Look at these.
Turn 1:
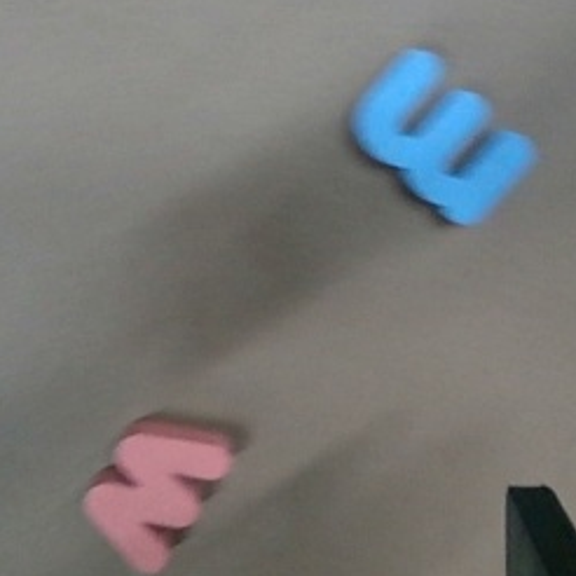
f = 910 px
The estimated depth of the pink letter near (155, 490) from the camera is 21 cm.
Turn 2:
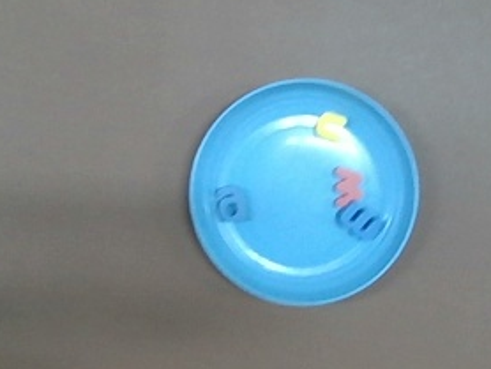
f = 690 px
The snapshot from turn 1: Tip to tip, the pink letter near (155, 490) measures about 4 cm.
